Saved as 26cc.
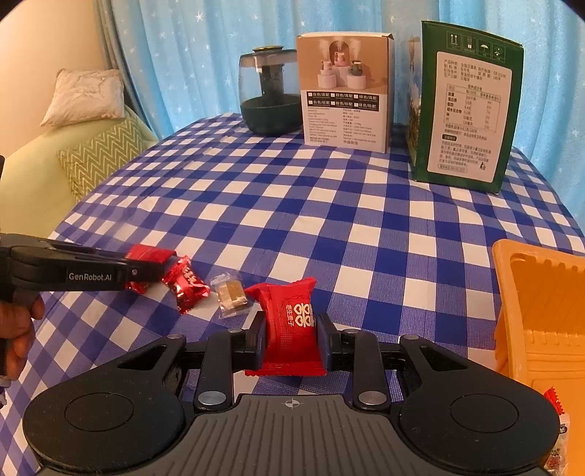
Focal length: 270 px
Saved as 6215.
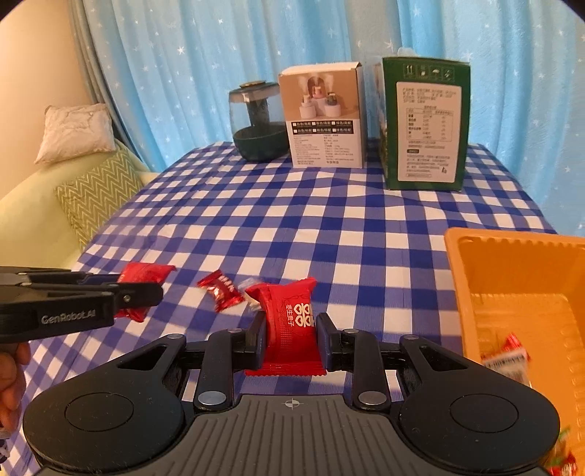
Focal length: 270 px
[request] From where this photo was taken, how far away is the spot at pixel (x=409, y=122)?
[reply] 31.4 cm.
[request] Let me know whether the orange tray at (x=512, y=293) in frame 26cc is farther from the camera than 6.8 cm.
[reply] Yes.
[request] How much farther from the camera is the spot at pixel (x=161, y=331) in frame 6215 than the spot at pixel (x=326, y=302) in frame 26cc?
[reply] 6.3 cm.
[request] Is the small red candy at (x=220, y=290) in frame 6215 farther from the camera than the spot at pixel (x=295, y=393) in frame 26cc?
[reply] Yes.
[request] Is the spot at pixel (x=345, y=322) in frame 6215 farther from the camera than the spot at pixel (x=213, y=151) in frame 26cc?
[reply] No.
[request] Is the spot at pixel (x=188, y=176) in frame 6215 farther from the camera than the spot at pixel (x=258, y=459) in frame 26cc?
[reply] Yes.
